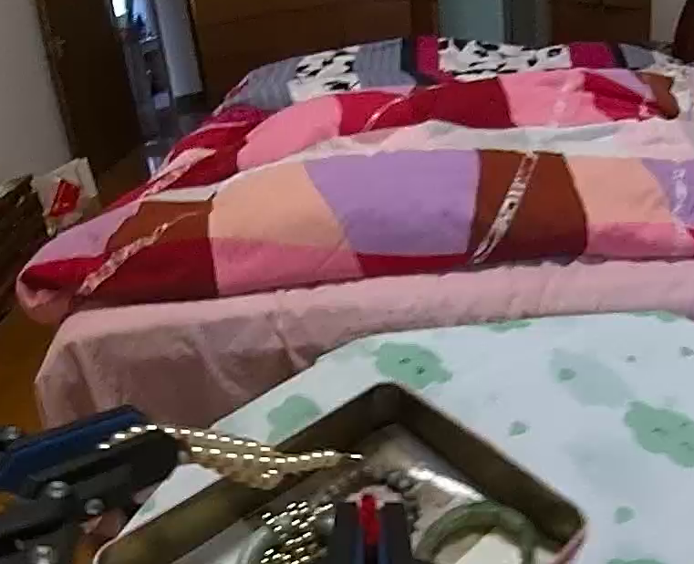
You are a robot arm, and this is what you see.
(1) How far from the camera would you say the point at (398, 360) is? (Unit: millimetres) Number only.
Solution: 403
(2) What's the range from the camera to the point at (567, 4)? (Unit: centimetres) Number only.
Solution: 273.3
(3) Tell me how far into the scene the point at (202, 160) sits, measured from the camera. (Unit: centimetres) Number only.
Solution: 119.8
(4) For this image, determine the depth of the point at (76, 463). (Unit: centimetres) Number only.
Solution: 14.4
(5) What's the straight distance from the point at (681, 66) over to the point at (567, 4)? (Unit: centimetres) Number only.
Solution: 137.8
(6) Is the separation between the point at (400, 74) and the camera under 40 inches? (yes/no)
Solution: no
